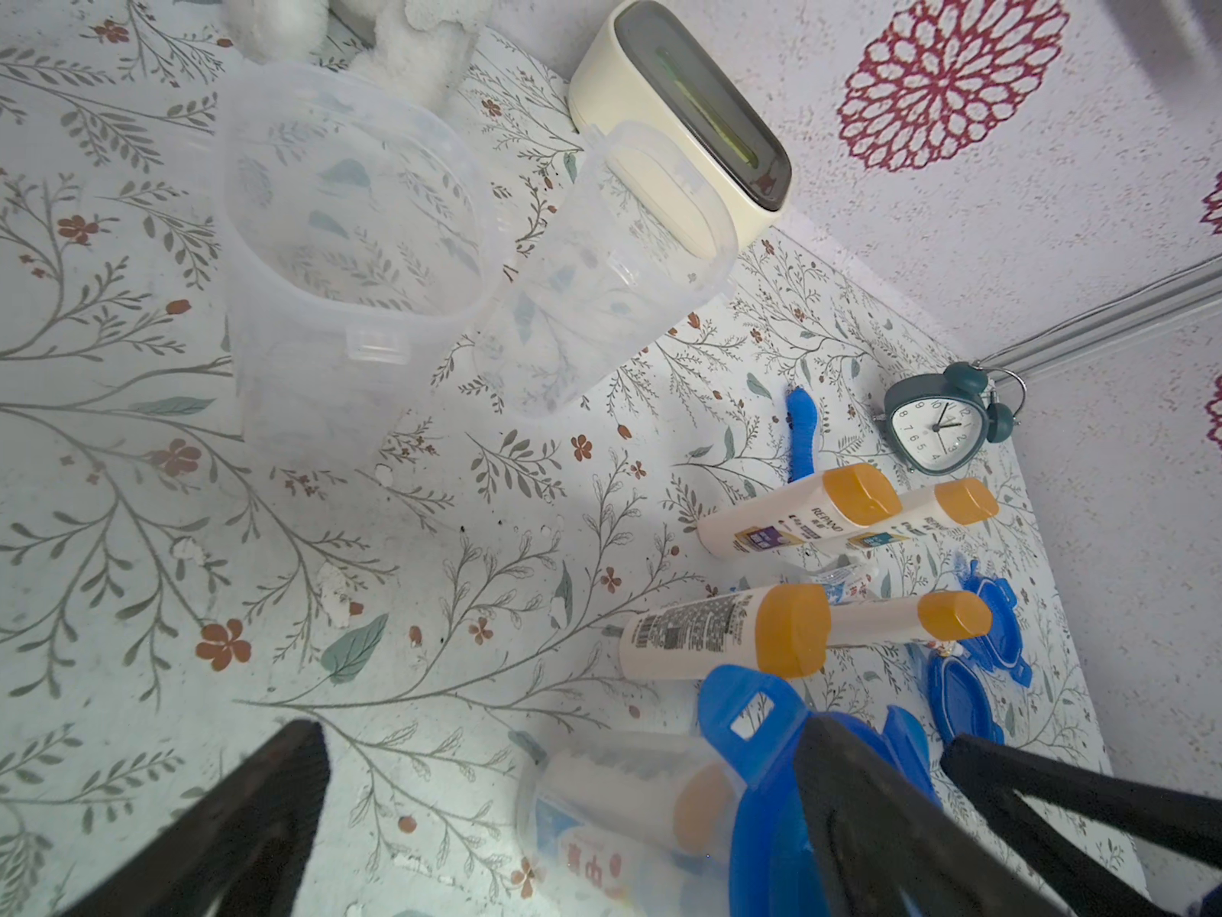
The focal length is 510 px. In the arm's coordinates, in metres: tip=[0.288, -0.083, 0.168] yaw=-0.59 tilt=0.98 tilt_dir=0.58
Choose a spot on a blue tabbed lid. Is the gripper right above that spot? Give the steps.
Blue tabbed lid: at (771, 867)
Going straight down, the gripper lands at: (388, 714)
Gap right in the image ≈ 0.066 m
Gap up in the image ≈ -0.030 m
Image right, in the arm's axes = (cos(yaw), sin(yaw)) = (cos(-0.59), sin(-0.59)) = (0.831, -0.556)
Image up, in the arm's axes = (-sin(yaw), cos(yaw)) = (0.556, 0.831)
Move = gap right × image right + gap up × image up = 0.066 × (0.831, -0.556) + (-0.030) × (0.556, 0.831) = (0.038, -0.062) m
Target = tip + move = (0.288, -0.083) + (0.038, -0.062) = (0.326, -0.145) m
Distance to move = √(0.038² + (-0.062)²) = 0.073 m
Lined up (within 0.02 m)? 0.073 ≥ 0.02, so no
